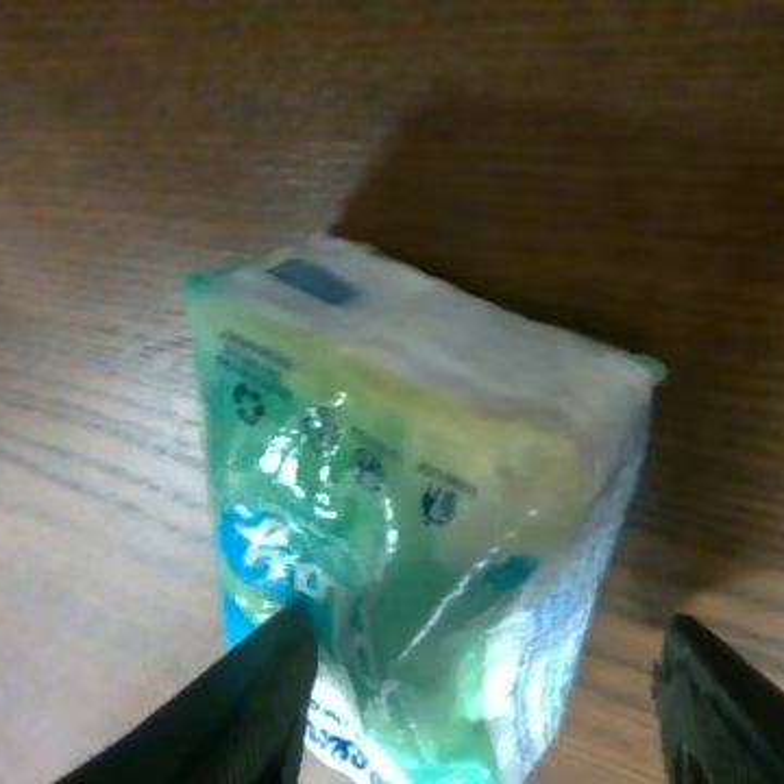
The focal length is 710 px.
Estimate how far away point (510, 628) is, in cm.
7.8
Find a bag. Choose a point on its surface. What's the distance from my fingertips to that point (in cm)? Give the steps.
Where the fingertips would meet: pixel (480, 649), depth ~ 9.5 cm
Bag: pixel (427, 427), depth ~ 7.1 cm
Forward = object depth - fingertip depth = 7.1 - 9.5 = -2.4 cm
Right of the fingertips ~ -0.5 cm
Down from the fingertips ~ -3.1 cm
Straight-line distance = sqrt(forward**2 + right**2 + down**2) = sqrt((-2.4)**2 + (-0.5)**2 + (-3.1)**2) = 4.0 cm
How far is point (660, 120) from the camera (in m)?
0.072
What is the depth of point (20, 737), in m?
0.284
